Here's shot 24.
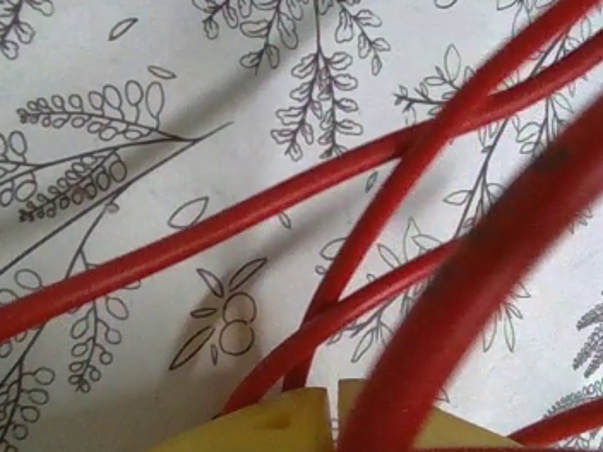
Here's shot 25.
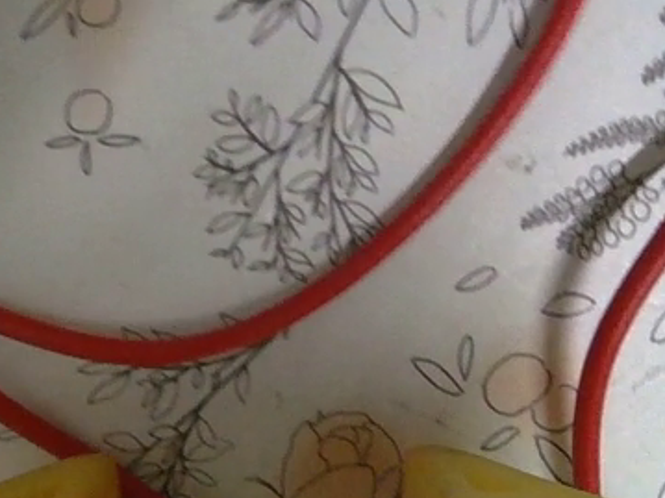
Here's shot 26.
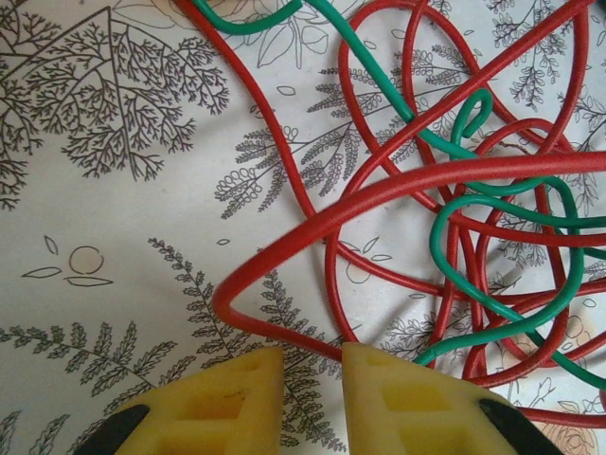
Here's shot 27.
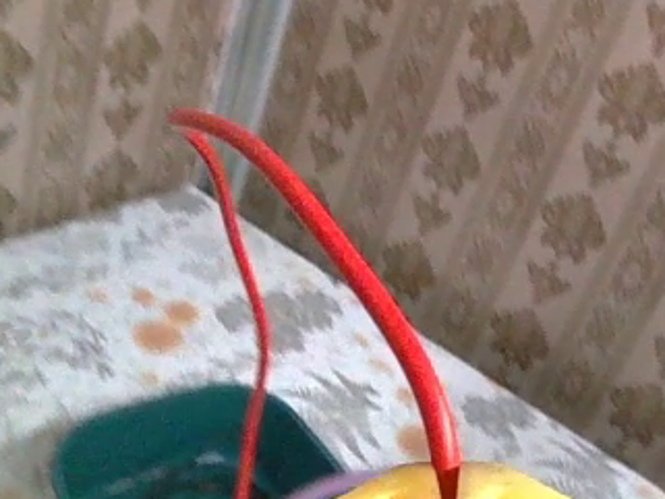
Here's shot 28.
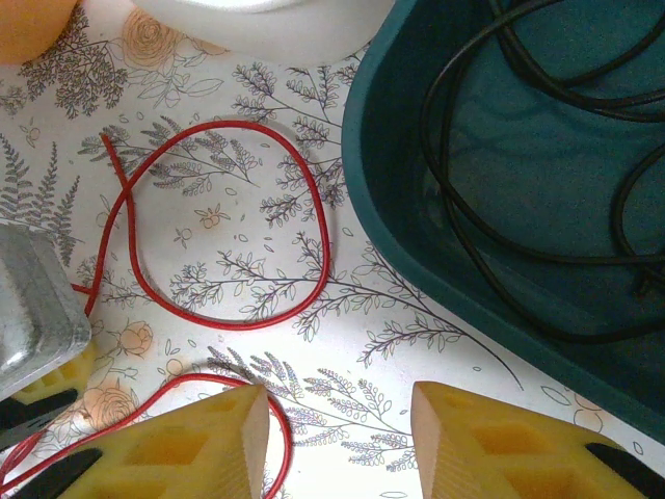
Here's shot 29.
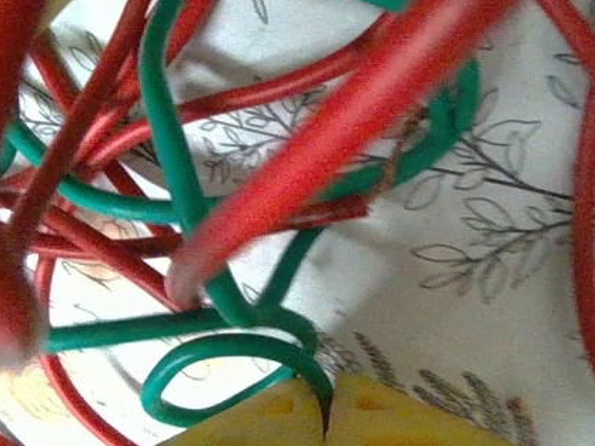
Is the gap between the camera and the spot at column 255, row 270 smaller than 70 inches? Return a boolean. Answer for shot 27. true
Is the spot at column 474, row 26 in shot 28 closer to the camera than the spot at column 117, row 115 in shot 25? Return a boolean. false
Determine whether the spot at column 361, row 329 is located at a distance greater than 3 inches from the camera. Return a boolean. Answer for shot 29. true
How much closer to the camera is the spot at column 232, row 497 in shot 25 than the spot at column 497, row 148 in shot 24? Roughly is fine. 1 inch
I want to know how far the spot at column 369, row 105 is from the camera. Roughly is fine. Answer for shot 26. 5 inches
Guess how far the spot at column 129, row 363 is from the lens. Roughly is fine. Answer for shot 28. 8 inches
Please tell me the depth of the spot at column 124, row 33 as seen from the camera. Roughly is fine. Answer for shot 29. 3 inches
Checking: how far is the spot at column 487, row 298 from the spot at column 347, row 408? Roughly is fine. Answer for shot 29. 1 inch
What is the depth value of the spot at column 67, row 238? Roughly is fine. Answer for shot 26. 4 inches
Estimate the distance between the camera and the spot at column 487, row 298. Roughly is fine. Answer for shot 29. 3 inches
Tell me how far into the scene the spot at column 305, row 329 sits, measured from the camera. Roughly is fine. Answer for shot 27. 30 inches
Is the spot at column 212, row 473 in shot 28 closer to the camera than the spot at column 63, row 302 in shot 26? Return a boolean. true
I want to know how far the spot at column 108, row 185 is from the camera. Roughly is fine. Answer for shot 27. 34 inches
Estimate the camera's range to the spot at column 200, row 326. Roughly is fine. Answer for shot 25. 4 inches
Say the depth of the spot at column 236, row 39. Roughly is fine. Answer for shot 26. 4 inches
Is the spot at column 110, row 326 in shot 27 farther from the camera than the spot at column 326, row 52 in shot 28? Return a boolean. true
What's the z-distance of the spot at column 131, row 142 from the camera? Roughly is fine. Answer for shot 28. 8 inches
